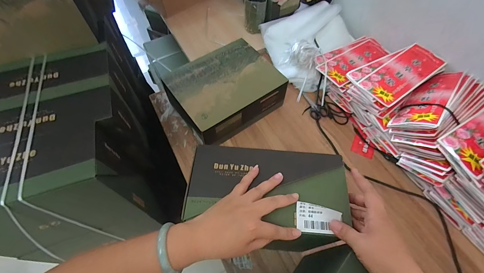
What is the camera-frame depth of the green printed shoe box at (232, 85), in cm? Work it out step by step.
Edge pixels: (181, 117), (271, 62)
Real span across the line of sight ≈ 35.2 cm
Span in pixels = √((271 - 181)² + (117 - 62)²) = 105 px
Focal length ≈ 240 px
Depth = focal length × real span / span in pixels = 240 × 35.2 / 105 = 80.5 cm
